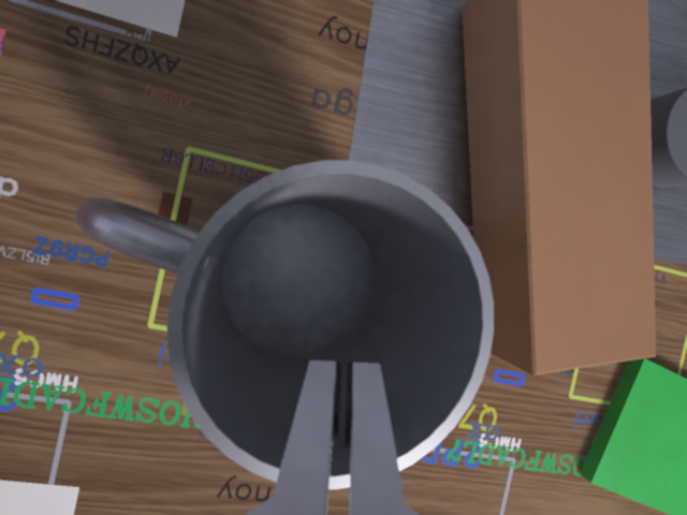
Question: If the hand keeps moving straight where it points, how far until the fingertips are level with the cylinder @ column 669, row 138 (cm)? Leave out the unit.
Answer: 11.6

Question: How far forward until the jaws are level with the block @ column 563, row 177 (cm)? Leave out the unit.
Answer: 7.4

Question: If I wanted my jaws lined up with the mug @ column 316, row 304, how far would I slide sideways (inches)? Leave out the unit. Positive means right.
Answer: -0.6

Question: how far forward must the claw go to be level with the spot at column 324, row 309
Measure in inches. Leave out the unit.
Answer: 3.1

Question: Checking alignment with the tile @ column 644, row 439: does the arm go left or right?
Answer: right

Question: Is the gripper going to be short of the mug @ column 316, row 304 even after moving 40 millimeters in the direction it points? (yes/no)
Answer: yes

